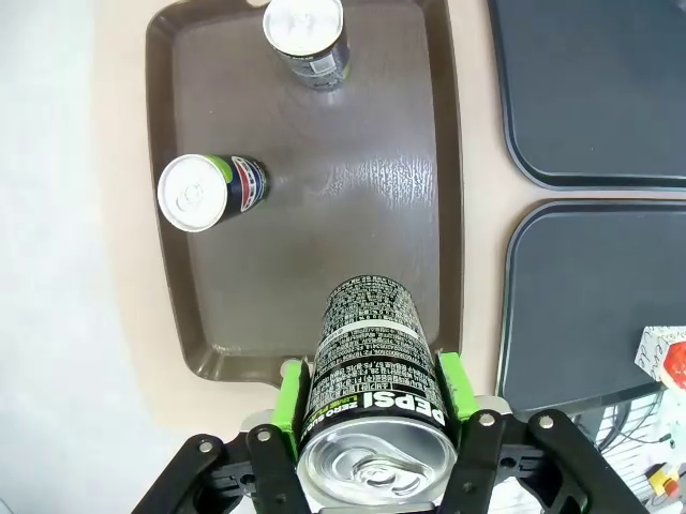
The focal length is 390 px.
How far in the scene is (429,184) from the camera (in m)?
0.35

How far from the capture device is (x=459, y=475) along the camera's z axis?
0.264ft

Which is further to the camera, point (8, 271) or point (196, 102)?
point (8, 271)

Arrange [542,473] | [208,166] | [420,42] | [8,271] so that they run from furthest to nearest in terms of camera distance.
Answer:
[8,271] → [420,42] → [208,166] → [542,473]

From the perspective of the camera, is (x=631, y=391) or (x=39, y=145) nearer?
(x=39, y=145)

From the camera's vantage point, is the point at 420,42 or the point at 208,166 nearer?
the point at 208,166

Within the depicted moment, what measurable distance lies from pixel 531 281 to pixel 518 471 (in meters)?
0.32

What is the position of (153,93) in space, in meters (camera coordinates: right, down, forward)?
(-0.180, -0.161, 0.317)

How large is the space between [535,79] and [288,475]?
15.26 inches

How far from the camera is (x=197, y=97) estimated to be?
336 mm

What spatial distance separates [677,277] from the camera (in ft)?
1.19

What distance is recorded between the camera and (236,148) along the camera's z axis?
1.142ft

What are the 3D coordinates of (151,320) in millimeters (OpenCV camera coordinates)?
(-218, 67, 404)

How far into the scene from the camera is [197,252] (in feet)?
1.24

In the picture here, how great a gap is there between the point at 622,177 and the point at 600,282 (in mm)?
120

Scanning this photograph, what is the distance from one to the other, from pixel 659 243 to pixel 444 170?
0.960 ft

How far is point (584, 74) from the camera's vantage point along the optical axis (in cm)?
31.4

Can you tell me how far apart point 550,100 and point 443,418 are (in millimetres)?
349

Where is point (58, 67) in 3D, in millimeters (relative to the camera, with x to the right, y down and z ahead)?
(-337, -230, 329)

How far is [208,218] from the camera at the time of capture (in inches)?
9.76

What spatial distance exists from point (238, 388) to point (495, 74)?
0.43 meters

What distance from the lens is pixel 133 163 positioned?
0.36 meters

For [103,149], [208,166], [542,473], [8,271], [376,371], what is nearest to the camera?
[542,473]
